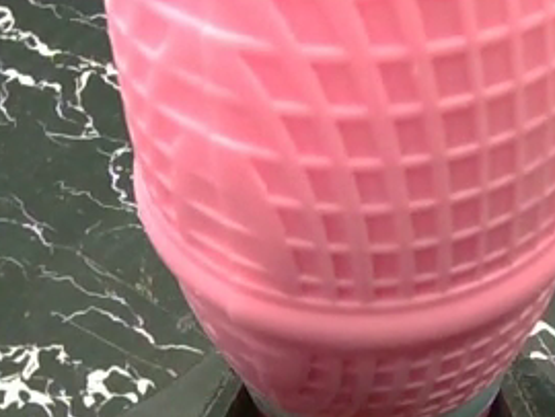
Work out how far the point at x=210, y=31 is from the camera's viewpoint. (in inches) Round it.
2
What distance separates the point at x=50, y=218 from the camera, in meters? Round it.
0.60
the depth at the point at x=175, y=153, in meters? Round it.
0.06
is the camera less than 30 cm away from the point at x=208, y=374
yes
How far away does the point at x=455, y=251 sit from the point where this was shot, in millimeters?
64
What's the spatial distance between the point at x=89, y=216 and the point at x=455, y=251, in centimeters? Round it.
56
